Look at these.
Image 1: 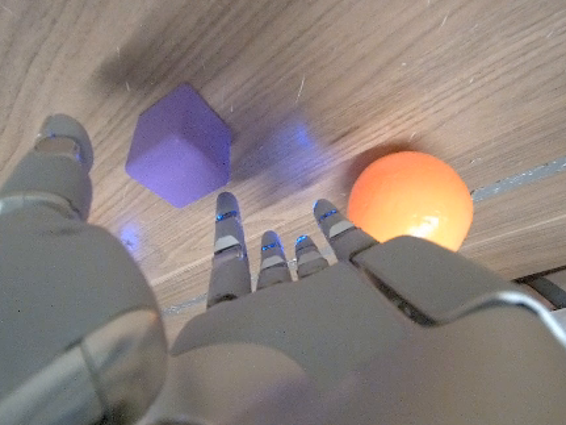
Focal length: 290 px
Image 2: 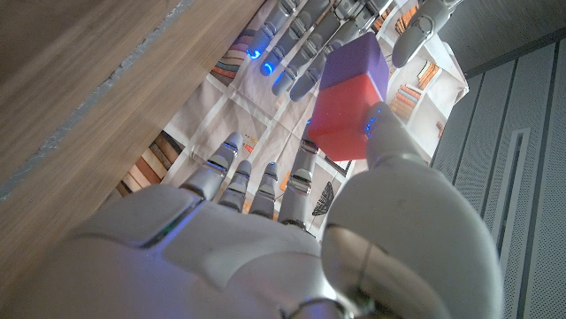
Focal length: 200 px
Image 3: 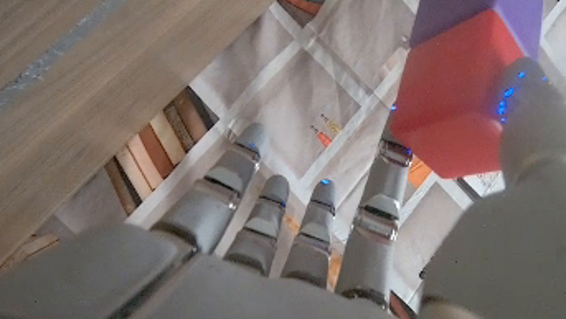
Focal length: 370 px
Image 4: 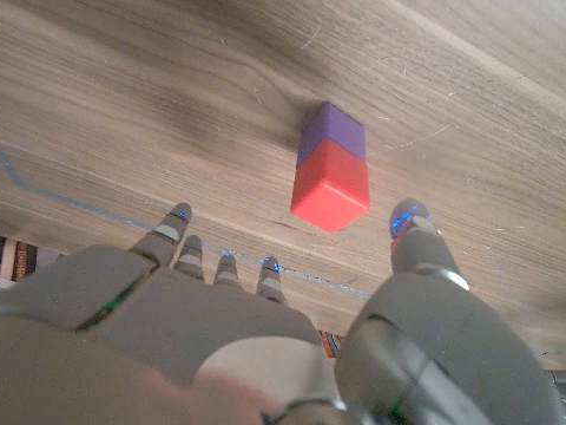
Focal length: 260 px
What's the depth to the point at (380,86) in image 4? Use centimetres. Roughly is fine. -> Around 20 cm.
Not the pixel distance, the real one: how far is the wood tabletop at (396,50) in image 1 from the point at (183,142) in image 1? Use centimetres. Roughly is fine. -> Close to 12 cm.
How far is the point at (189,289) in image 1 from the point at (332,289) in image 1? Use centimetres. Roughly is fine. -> Somewhere around 34 cm.
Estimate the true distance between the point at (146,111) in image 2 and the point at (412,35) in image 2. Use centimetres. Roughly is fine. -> roughly 41 cm
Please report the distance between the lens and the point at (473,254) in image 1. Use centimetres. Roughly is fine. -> I'd estimate 36 cm.
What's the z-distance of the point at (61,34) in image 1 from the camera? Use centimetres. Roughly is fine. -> Its depth is about 13 cm.
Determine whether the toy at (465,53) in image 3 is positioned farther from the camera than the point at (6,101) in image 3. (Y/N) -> N
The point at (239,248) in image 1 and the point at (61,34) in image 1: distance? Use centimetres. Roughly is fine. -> Estimated: 12 cm.
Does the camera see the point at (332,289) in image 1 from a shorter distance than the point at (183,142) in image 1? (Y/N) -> Y
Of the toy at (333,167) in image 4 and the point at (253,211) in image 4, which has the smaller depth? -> Should be the toy at (333,167) in image 4.
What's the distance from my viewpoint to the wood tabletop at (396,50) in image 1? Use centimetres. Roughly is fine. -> I'd estimate 16 cm.
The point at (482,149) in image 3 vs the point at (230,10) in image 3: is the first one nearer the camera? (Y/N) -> Y
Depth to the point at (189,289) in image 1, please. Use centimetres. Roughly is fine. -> 38 cm, roughly.
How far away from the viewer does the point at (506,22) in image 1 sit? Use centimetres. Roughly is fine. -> The camera is 15 cm from the point at (506,22) in image 1.
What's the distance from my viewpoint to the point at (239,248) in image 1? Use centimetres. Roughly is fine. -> Around 13 cm.
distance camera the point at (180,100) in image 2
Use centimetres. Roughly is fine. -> About 47 cm from the camera.
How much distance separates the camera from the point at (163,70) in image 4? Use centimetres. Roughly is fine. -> The camera is 21 cm from the point at (163,70) in image 4.
